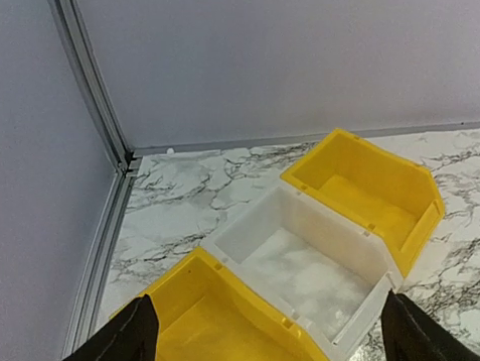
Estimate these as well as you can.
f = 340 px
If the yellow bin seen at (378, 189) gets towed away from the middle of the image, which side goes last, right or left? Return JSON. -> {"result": "left"}
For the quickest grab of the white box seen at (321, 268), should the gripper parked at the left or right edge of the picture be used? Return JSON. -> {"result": "right"}
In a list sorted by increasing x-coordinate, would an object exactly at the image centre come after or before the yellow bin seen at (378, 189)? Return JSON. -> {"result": "before"}
